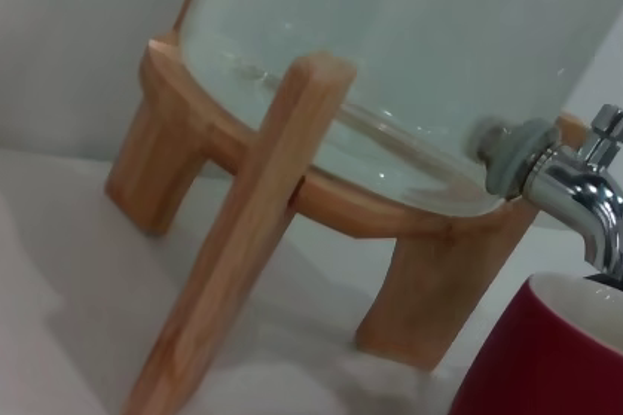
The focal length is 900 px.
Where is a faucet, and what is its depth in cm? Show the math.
Location: (568, 183)
Endpoints: (476, 136), (620, 187)
Apparent span = √((620 - 476)² + (187 - 136)²) = 153 px
Real span ≈ 5.0 cm
Distance from the camera = focal length × real span / apparent span = 900 × 5.0 / 153 = 29.4 cm
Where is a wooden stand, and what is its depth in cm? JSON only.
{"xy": [446, 261], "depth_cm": 37.6}
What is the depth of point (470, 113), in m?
0.312
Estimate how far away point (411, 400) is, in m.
0.387
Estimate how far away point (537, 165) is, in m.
0.305
